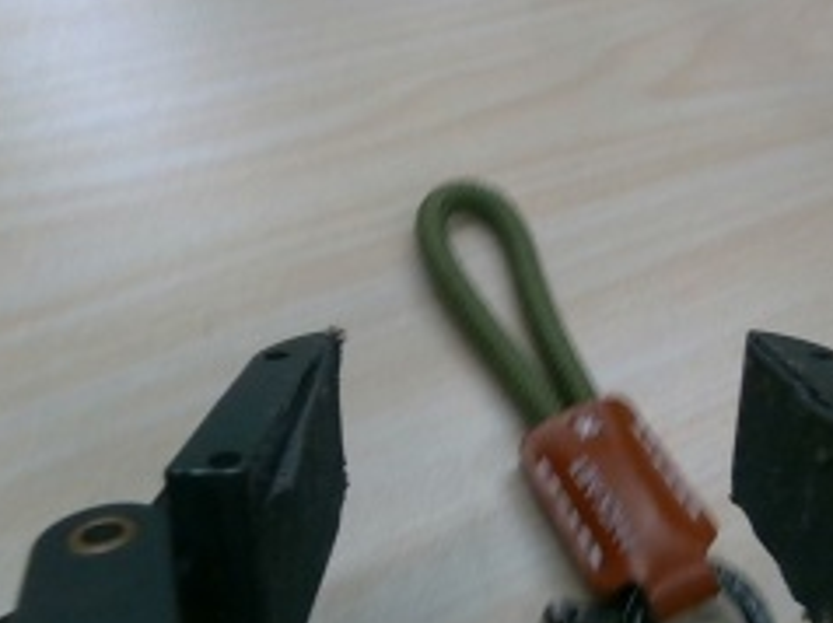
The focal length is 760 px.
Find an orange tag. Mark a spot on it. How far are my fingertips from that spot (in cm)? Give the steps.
Where the fingertips would meet: at (544, 383), depth ≈ 11.4 cm
Orange tag: at (617, 502), depth ≈ 12.7 cm
Forward = object depth - fingertip depth = 12.7 - 11.4 = 1.3 cm
Right of the fingertips ≈ 1.3 cm
Down from the fingertips ≈ 2.1 cm
Total distance = sqrt(forward^2 + right^2 + down^2) = sqrt(1.3^2 + 1.3^2 + 2.1^2) = 2.8 cm
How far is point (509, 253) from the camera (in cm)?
17.0
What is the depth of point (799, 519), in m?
0.088
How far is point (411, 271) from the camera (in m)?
0.168
